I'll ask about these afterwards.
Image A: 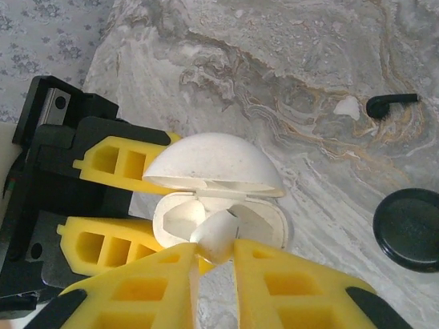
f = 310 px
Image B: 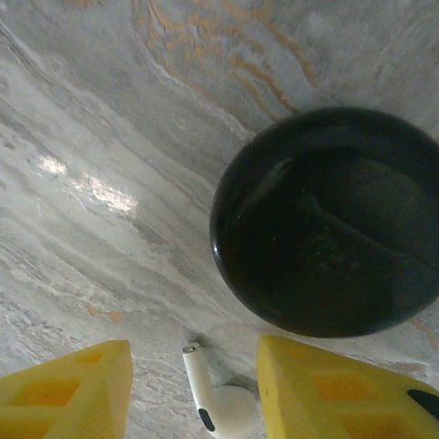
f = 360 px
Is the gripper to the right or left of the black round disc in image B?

left

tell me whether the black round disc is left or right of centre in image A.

right

